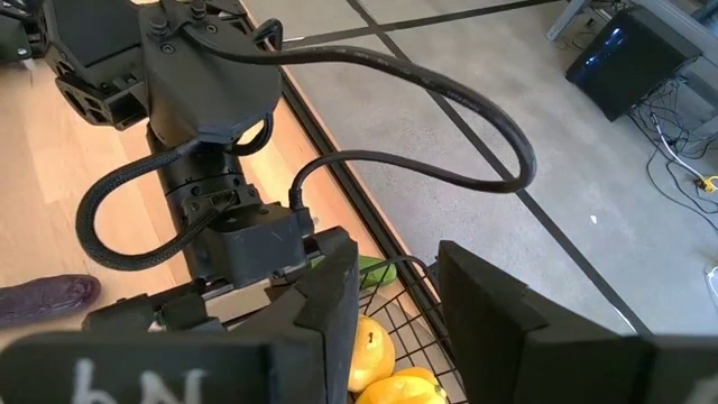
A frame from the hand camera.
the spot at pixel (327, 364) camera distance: 0.07 metres.
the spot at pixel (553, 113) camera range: 2.16 metres.
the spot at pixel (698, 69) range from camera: 2.05 metres.
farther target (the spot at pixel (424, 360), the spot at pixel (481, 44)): The spot at pixel (481, 44).
